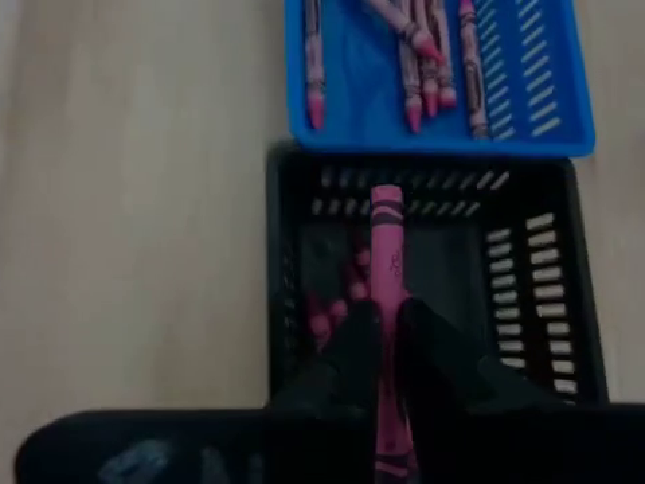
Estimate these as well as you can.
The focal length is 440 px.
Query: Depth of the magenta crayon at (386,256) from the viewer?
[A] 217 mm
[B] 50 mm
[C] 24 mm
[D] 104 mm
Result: D
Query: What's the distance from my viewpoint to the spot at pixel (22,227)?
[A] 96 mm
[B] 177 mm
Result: B
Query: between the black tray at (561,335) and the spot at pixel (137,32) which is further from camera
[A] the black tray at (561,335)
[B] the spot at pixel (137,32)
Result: B
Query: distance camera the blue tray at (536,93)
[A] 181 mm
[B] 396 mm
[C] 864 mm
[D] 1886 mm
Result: A
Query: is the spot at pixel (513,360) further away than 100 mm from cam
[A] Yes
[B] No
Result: A
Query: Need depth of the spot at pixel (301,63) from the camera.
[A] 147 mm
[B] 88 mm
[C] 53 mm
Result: A
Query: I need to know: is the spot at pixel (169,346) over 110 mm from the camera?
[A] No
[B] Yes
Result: B
